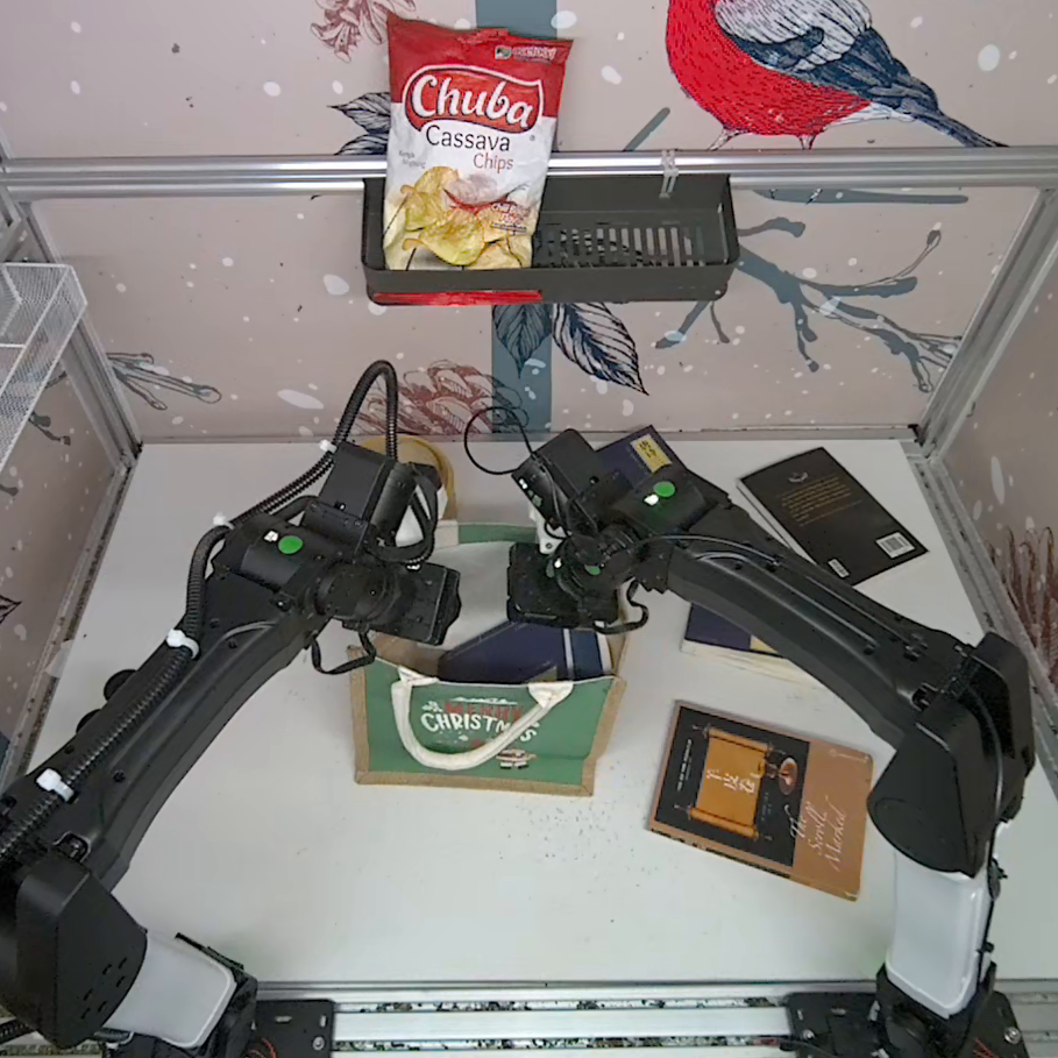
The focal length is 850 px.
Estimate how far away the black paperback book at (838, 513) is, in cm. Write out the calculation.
Real span ≈ 20.0 cm
Edges: (784, 459), (892, 567)
Span in pixels = √((892 - 784)² + (567 - 459)²) = 153 px
Depth = focal length × real span / span in pixels = 850 × 20.0 / 153 = 111.1 cm
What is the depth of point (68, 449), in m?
1.142
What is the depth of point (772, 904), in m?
0.830
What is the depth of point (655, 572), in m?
0.595
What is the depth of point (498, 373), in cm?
120.6
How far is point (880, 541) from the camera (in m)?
1.093
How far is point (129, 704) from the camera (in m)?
0.470
